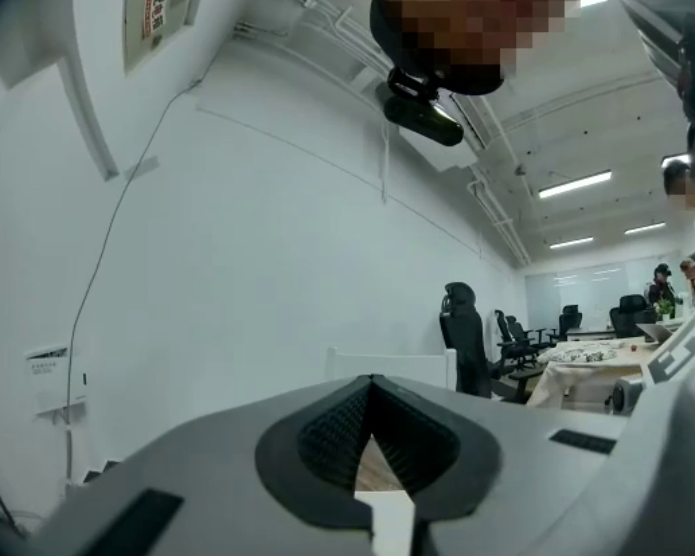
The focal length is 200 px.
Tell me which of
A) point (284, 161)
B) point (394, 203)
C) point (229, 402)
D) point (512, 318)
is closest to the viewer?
point (229, 402)

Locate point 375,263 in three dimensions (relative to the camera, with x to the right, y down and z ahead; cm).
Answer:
(21.6, -11.0, 154.9)

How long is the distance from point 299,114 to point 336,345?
5.527ft

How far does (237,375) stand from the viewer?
895mm

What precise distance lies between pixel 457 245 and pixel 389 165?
1.438m

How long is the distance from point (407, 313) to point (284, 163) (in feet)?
4.910

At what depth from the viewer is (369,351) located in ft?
4.583

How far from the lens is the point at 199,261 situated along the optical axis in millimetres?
876

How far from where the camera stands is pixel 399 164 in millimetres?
1940

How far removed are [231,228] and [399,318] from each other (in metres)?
1.365

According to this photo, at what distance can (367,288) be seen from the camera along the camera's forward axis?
4.825 feet

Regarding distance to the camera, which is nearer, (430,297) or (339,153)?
(339,153)

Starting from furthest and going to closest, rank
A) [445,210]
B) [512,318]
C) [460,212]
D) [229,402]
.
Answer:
[512,318] > [460,212] > [445,210] > [229,402]

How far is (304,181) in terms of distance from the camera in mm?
1269

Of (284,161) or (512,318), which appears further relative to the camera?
(512,318)

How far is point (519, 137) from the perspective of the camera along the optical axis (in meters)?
1.952

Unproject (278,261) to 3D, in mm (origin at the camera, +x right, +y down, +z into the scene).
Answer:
(-383, -94, 1113)

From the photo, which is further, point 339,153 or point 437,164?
point 437,164

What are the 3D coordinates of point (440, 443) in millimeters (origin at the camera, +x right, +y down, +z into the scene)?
(33, 62, 58)

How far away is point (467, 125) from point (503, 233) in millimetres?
2588

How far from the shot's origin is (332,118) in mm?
1468

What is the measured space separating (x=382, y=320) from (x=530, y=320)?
525.0 centimetres

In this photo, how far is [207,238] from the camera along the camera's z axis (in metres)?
0.908
